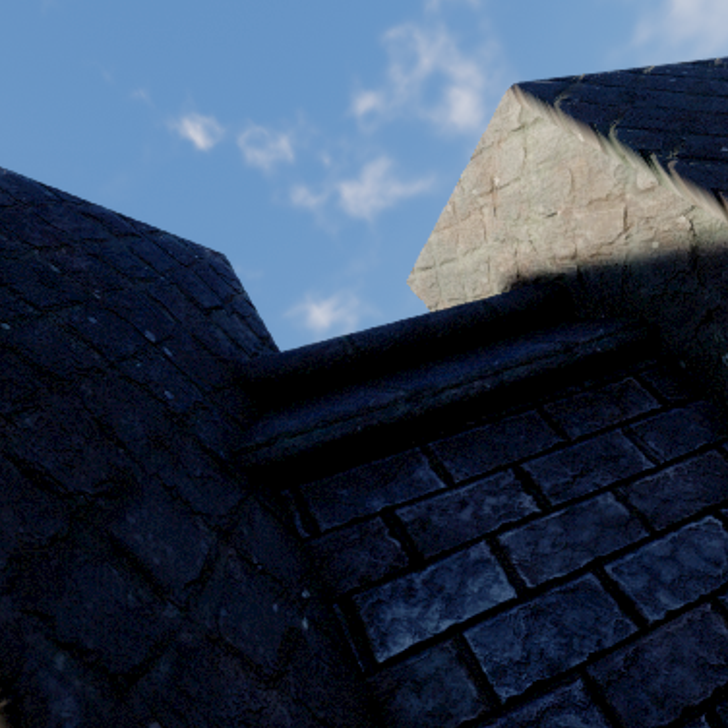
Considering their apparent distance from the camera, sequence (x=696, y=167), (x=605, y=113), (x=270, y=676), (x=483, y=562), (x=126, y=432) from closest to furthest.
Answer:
1. (x=270, y=676)
2. (x=126, y=432)
3. (x=483, y=562)
4. (x=696, y=167)
5. (x=605, y=113)

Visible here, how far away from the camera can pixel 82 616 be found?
33.0 inches

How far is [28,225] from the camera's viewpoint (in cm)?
158

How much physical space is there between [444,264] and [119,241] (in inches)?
60.5

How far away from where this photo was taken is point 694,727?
1177 millimetres

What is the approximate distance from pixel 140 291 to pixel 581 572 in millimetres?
1369

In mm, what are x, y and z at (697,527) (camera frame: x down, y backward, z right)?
(386, -1501, 793)

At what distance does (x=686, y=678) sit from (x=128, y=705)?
1046 millimetres

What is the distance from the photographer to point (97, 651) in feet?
2.68

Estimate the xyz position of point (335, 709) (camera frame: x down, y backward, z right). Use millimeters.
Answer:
(588, -1074, -49)

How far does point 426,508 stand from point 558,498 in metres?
0.33

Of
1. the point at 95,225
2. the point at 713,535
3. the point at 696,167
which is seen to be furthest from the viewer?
the point at 95,225

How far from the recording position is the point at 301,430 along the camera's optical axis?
153cm

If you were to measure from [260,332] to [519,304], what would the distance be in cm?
94

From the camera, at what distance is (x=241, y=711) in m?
0.92

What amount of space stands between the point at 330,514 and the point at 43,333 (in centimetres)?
74

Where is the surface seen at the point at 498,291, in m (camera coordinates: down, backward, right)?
(-0.31, -2.61, 0.56)

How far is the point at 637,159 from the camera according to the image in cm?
184

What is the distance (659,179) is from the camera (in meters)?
1.78

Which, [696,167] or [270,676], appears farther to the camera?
[696,167]

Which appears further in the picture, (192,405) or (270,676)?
(192,405)

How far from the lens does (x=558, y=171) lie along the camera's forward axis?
2.12 m

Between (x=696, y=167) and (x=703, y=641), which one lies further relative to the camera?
(x=696, y=167)
